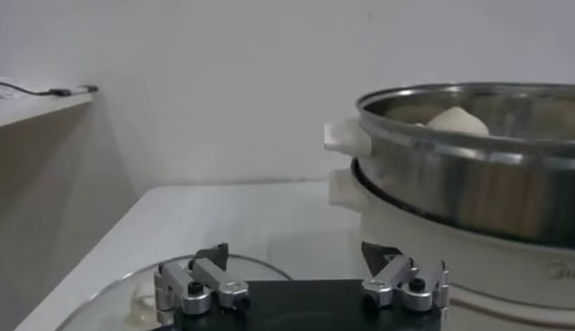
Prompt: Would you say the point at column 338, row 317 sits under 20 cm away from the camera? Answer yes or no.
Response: yes

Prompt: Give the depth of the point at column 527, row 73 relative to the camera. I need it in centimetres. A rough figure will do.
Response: 64

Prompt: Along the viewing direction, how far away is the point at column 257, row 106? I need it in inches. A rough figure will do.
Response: 26

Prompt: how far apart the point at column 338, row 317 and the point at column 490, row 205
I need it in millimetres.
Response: 154

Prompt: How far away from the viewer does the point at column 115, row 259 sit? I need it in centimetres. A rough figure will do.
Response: 48

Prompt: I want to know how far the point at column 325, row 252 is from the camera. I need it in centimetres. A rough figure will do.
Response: 48

